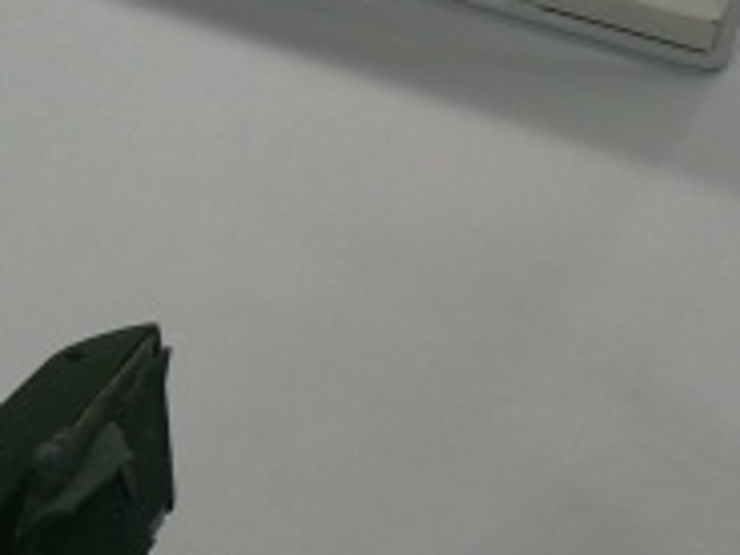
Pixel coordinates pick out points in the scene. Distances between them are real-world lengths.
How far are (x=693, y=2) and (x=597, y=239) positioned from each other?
84 mm

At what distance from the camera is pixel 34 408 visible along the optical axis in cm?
7.9

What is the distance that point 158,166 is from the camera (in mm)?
237

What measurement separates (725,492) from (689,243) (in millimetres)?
65

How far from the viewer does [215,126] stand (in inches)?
9.67

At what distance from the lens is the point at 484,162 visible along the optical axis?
22.9cm

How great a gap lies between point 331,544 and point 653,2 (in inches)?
6.85

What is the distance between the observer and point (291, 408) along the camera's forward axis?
186 millimetres

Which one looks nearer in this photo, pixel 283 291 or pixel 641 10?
pixel 283 291

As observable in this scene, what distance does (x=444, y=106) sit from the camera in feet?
0.799

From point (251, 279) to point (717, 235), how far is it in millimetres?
112

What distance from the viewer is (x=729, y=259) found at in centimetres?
20.2

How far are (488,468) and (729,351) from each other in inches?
2.36

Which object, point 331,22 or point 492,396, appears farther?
point 331,22

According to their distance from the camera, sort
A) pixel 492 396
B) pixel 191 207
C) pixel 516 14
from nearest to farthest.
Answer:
1. pixel 492 396
2. pixel 191 207
3. pixel 516 14

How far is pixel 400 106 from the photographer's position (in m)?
0.245

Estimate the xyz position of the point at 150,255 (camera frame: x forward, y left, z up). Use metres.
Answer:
(0.217, 0.053, 0.005)

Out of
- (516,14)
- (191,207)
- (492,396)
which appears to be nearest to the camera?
(492,396)

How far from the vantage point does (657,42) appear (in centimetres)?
24.8

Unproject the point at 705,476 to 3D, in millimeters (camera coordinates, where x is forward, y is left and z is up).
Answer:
(168, -66, -39)

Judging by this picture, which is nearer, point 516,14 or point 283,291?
point 283,291

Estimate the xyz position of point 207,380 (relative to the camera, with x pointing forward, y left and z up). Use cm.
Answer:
(19.2, 3.5, -2.3)

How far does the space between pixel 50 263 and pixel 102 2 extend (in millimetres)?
110
